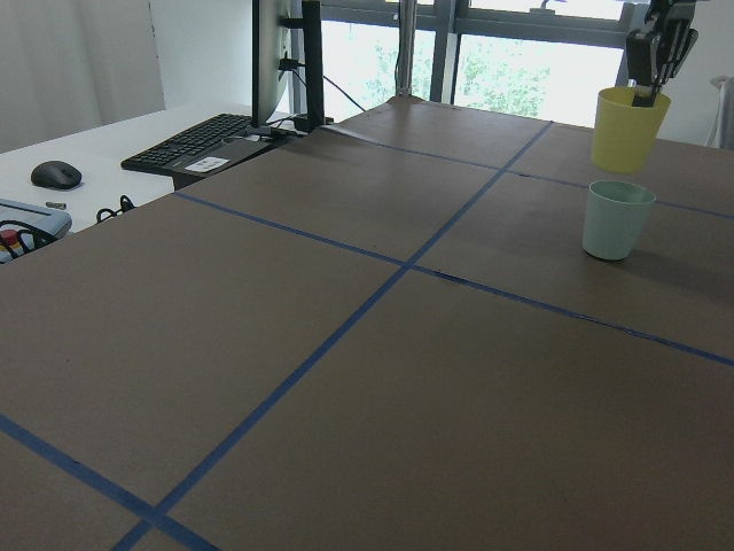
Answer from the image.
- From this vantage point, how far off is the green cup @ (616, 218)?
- About 64.3 cm
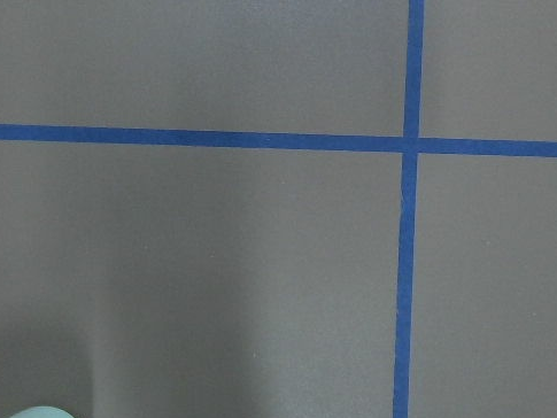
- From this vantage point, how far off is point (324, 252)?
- About 34.5 cm
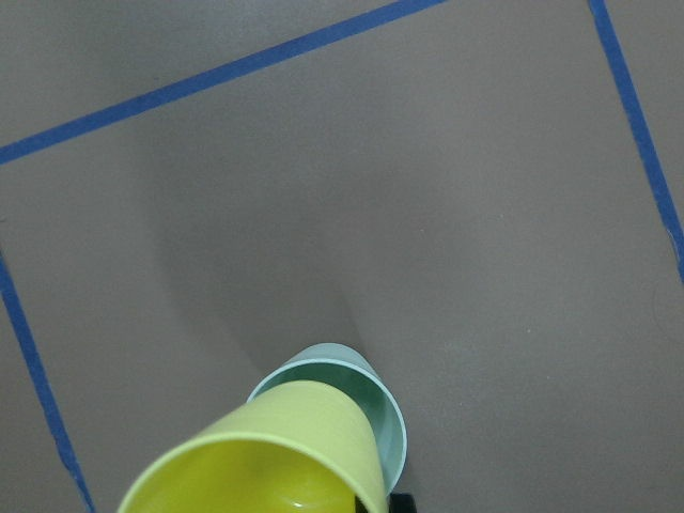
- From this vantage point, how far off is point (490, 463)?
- About 30.8 cm
